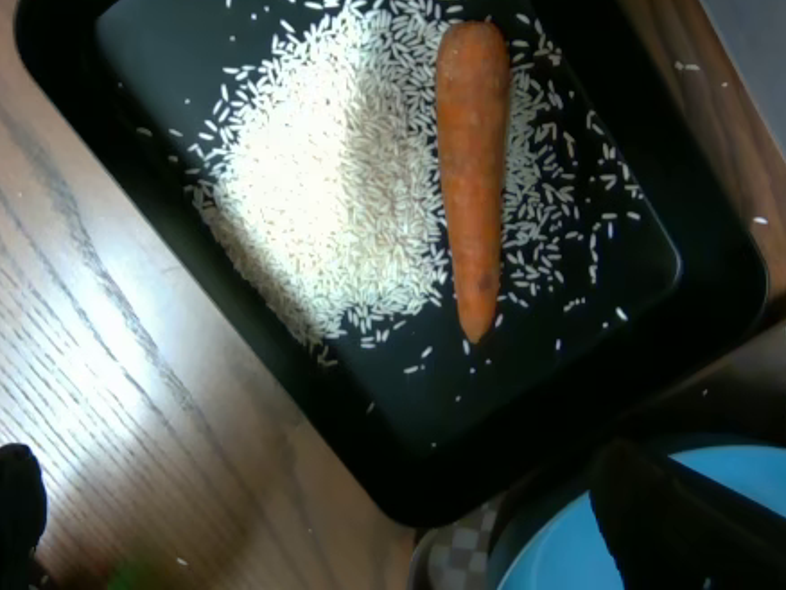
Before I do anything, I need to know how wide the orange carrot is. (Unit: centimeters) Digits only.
2.4
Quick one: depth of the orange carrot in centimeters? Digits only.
21.6
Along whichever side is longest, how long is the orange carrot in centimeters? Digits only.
13.5
